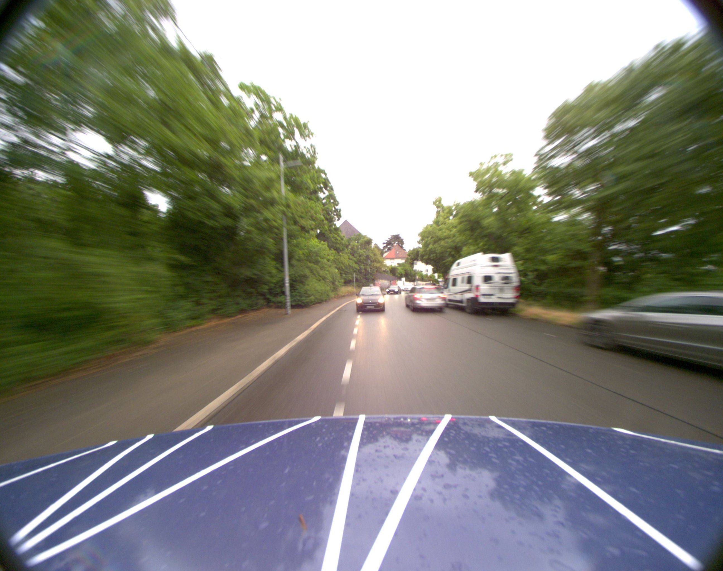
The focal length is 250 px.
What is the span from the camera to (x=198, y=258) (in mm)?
10533

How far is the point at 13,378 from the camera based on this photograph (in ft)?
12.0

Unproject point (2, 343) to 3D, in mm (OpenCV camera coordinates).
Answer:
(-5568, 853, 3920)

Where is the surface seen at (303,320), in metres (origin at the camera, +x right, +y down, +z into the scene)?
(-2.74, 1.48, 11.70)

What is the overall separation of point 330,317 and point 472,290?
23.6 ft

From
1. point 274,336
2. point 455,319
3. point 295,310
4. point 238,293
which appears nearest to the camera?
point 274,336

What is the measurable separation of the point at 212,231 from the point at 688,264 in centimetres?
2081

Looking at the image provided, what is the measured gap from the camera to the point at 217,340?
784cm

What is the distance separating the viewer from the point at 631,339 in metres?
5.06

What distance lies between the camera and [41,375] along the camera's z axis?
4.57m

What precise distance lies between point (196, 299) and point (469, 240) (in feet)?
56.4

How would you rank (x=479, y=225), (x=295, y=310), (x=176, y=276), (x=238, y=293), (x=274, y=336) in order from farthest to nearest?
(x=295, y=310)
(x=479, y=225)
(x=238, y=293)
(x=176, y=276)
(x=274, y=336)

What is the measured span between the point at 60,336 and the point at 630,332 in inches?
432

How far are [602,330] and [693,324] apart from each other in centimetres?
165

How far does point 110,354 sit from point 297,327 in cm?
532

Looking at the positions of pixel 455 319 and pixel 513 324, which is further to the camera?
pixel 455 319

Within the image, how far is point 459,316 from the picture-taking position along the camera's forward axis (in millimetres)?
12740

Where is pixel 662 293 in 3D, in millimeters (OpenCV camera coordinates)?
(12686, 233, 10762)

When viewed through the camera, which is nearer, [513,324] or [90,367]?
[90,367]

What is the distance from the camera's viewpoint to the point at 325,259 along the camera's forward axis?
28238mm

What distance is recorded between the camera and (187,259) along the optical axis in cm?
1026

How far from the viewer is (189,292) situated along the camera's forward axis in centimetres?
1017
